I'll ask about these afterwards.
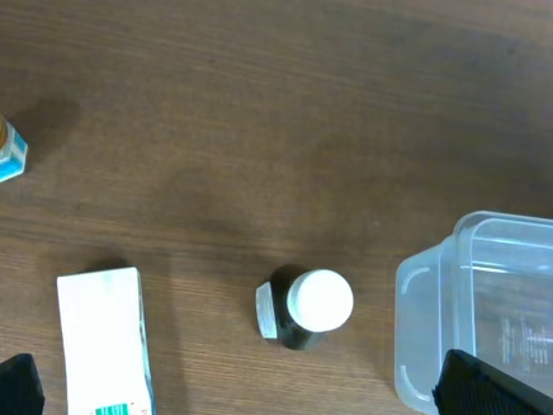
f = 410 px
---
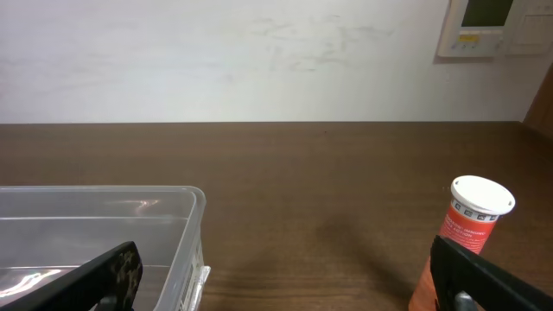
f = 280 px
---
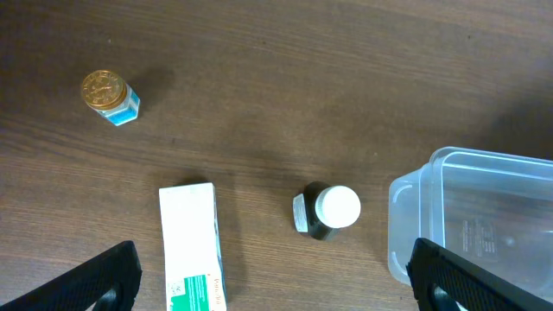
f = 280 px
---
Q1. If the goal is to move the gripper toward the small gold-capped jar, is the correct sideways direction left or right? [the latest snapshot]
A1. left

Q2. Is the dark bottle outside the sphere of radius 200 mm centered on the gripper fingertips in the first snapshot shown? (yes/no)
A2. no

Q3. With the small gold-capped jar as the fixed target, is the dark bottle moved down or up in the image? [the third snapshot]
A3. up

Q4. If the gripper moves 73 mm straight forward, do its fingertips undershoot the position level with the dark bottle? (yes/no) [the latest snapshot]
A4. yes

